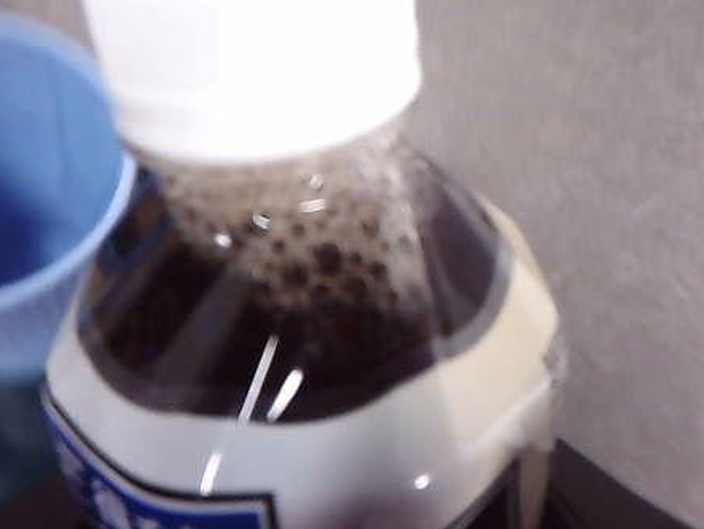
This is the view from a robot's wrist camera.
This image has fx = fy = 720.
Query: Point (x=387, y=387) and point (x=453, y=72): which of them is farther from the lens?
Result: point (x=453, y=72)
Query: Quick check: how far is point (x=489, y=91) from point (x=623, y=160) in metres?
Result: 0.076 metres
Query: Which one is deeper in the image, point (x=324, y=231) or point (x=623, y=160)?
Result: point (x=623, y=160)
Query: distance from camera to point (x=166, y=255) in metres?
Result: 0.074 metres
Query: distance point (x=324, y=231) and point (x=387, y=387)
Use metres.
Result: 0.016 metres
Query: Estimate, in the real 3D scene, the distance from point (x=453, y=72) to point (x=166, y=255). Use metres.
Result: 0.313 metres
Query: What's the depth to point (x=489, y=91) in metres?
Result: 0.364 metres
